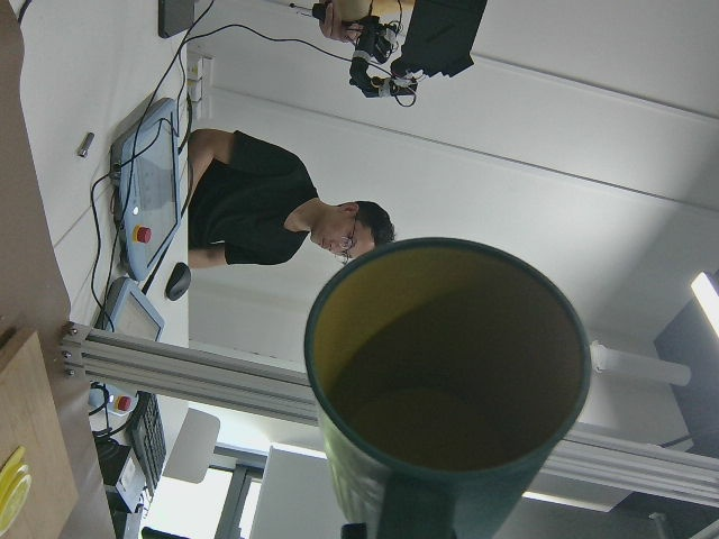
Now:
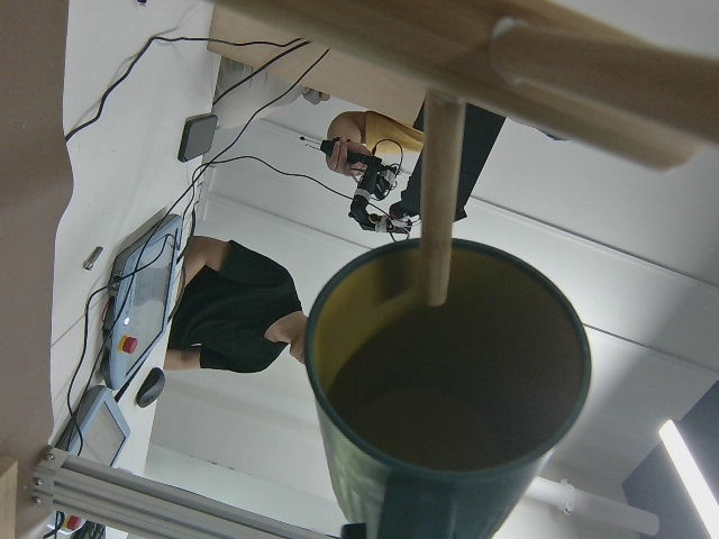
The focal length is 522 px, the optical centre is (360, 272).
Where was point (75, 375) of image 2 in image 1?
[95, 268]
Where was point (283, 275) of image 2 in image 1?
[294, 162]
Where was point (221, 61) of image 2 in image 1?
out of view
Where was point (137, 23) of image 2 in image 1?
out of view
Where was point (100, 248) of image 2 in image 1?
[91, 134]
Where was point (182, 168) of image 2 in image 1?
[165, 45]
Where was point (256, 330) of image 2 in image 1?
[275, 221]
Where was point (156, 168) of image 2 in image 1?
[136, 46]
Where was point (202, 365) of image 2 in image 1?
[229, 262]
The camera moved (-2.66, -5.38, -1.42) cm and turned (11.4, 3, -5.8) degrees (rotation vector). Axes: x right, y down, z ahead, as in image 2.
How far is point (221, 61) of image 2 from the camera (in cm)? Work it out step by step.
Same point in image 1: out of view, so can't triangulate
Depth ≈ 107.3 cm
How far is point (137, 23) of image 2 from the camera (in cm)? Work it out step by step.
Same point in image 1: out of view, so can't triangulate
Depth ≈ 66.3 cm
